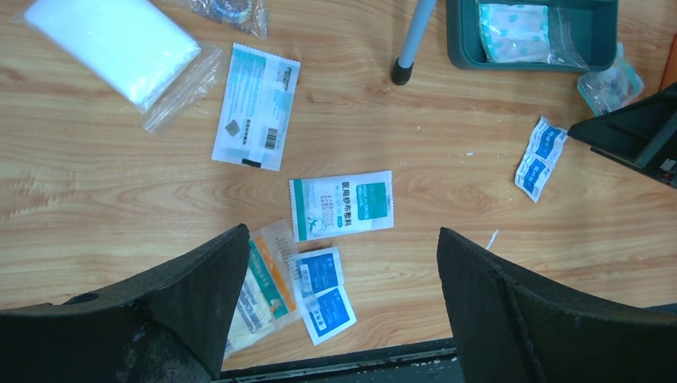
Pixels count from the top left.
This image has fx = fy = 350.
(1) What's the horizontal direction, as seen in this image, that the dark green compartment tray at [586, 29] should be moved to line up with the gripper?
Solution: Left
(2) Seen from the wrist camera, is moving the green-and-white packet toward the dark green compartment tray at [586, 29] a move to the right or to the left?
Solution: Right
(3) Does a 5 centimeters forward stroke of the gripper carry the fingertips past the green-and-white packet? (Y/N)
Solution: N
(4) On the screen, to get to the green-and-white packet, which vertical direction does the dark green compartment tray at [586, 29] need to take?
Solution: Down
